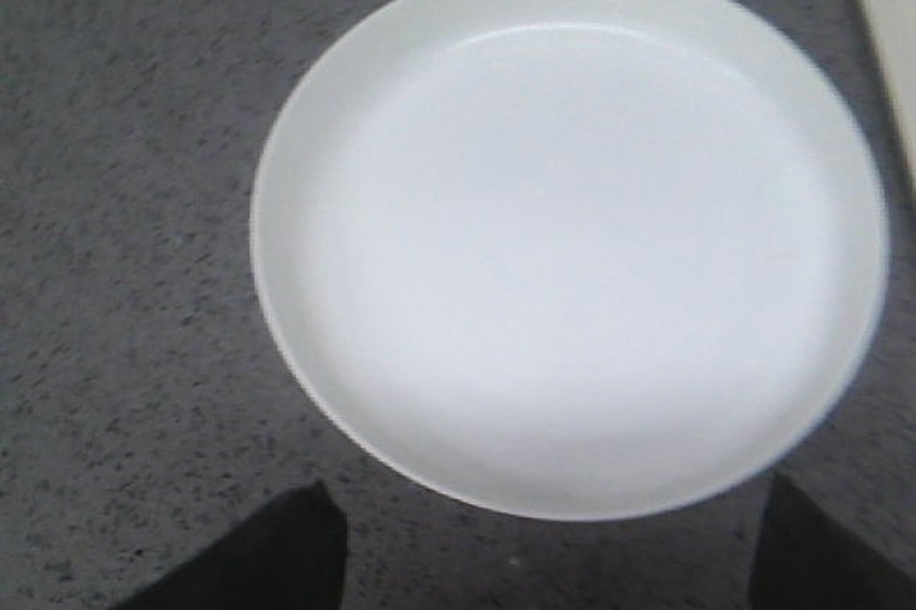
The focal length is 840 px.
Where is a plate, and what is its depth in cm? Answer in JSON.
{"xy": [571, 233], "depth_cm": 26.9}
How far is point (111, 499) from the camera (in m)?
0.24
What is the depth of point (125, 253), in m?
0.27
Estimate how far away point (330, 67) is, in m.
0.27
